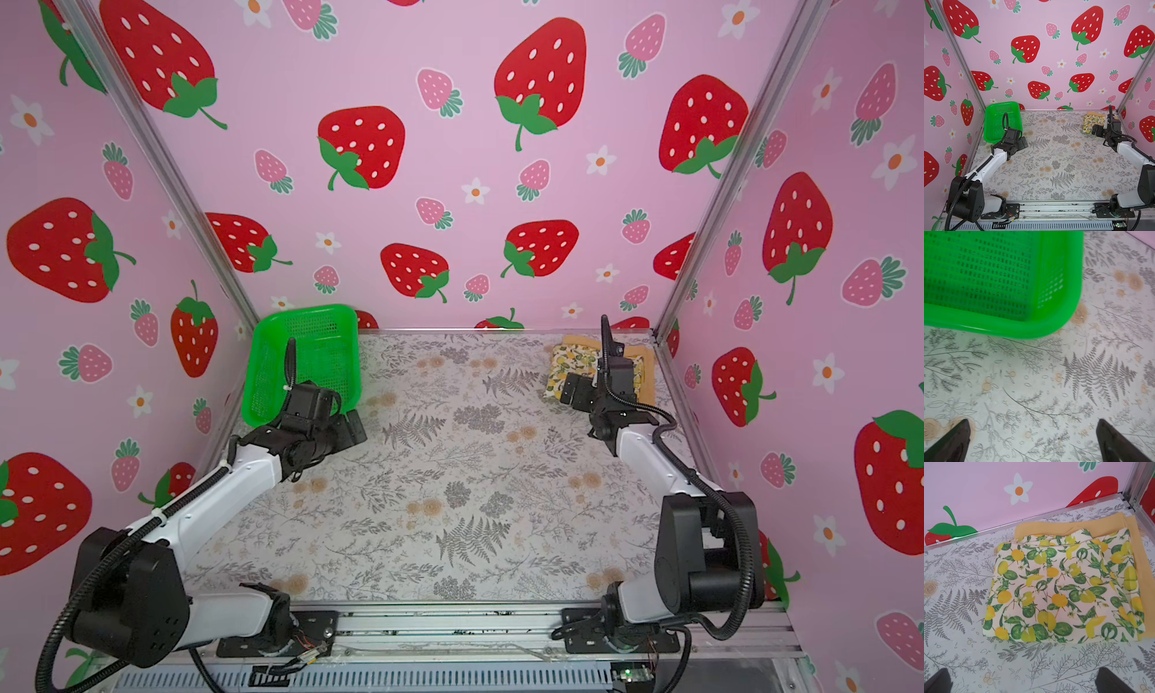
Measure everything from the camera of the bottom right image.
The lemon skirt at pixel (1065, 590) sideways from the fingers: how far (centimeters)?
It comes to 6.3 cm to the right.
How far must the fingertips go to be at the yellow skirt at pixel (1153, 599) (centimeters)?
25.8 cm from the fingertips.
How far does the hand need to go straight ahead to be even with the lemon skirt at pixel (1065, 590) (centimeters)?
About 14.9 cm, forward only.
